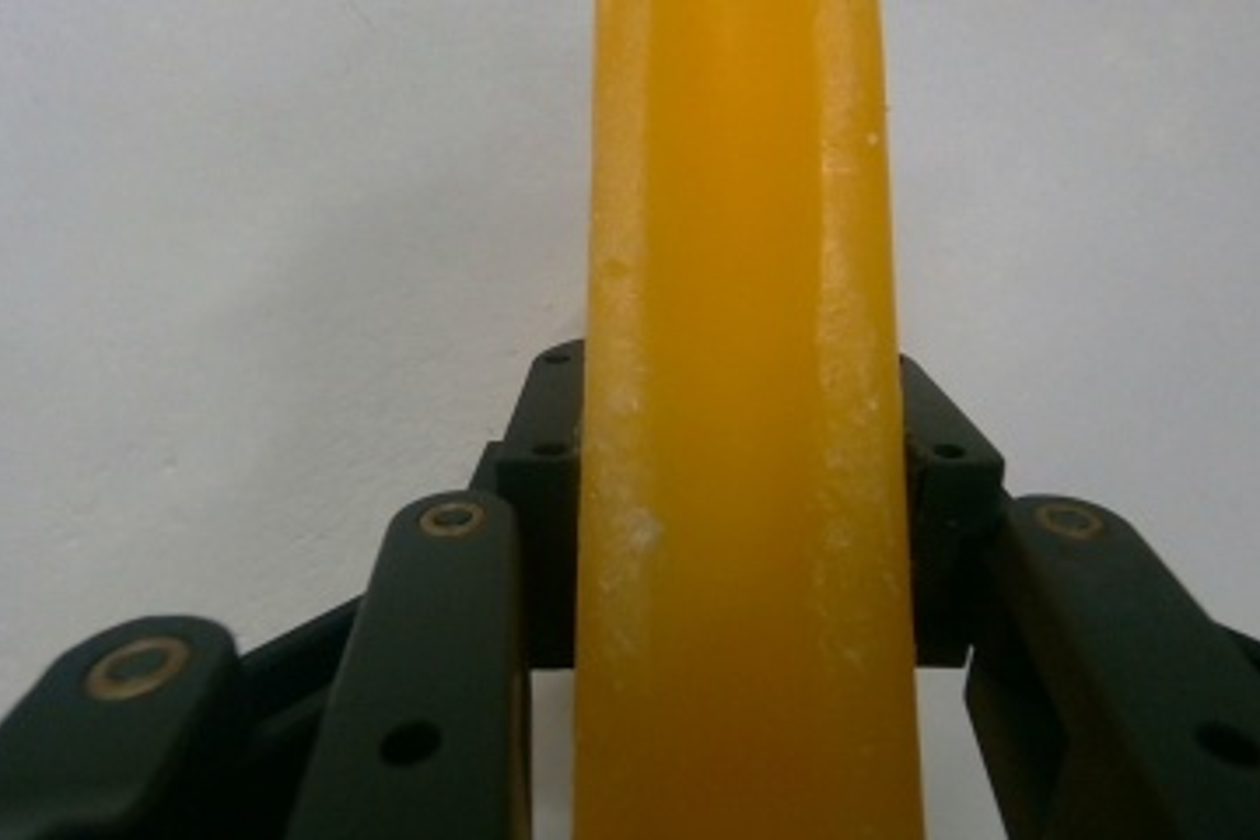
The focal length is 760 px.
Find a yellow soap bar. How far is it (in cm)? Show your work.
Position in the image: (743, 631)
Edges: (586, 419), (901, 419)
Size in the image = 901 - 586 = 315 px
Real size ~ 3.2 cm
Depth = focal length * real size / size in the image = 760 * 3.2 / 315 = 7.7 cm
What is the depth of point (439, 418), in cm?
13.9
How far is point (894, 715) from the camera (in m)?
0.069
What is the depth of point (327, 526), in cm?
13.5
